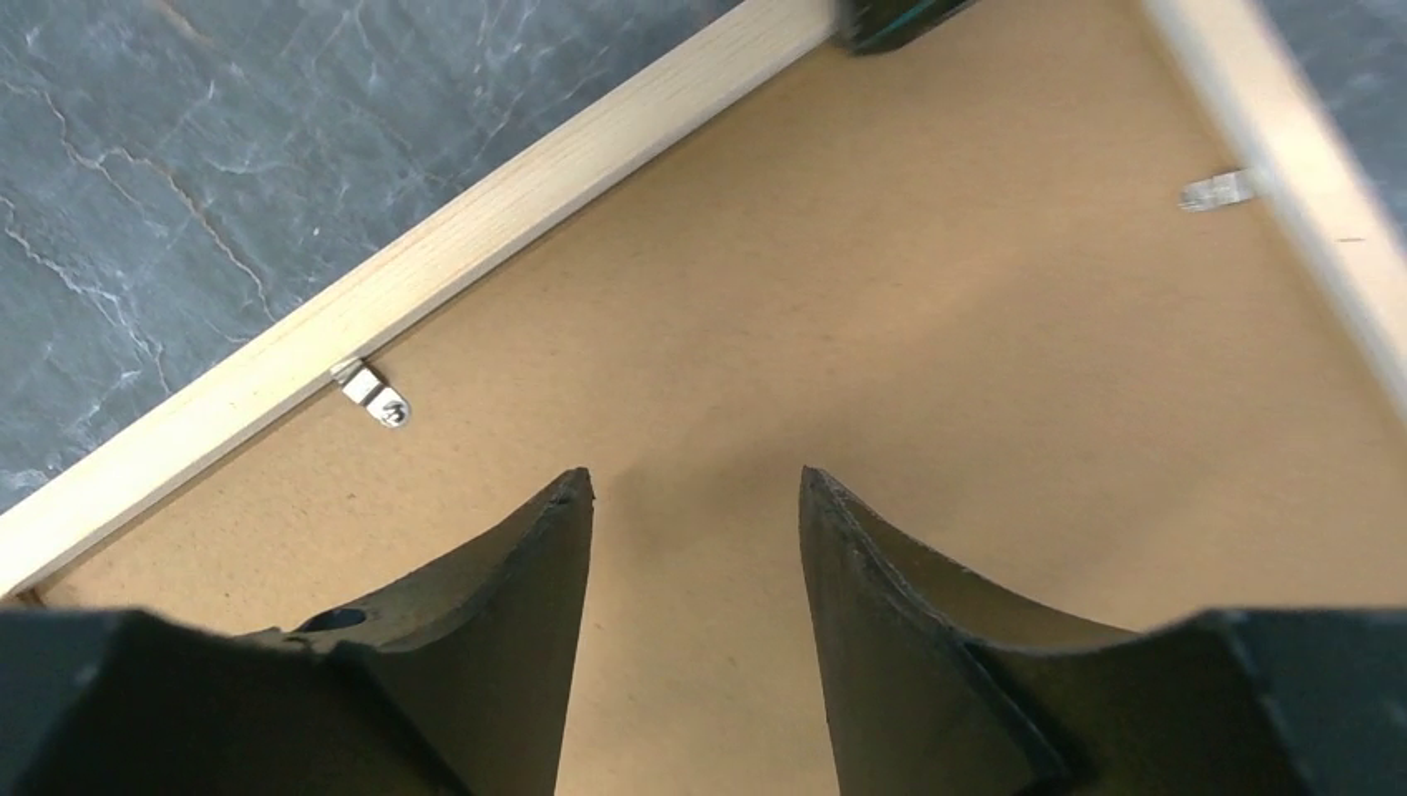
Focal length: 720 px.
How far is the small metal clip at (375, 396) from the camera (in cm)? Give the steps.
True size ≈ 2.0 cm
Edge pixels: (340, 366), (404, 422)
Apparent size = √((404 - 340)² + (422 - 366)²) = 85 px
Depth = focal length · true size / apparent size = 720 · 2.0 / 85 = 16.9 cm
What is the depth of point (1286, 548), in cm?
18.9
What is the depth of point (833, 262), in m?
0.179
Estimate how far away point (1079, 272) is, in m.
0.181
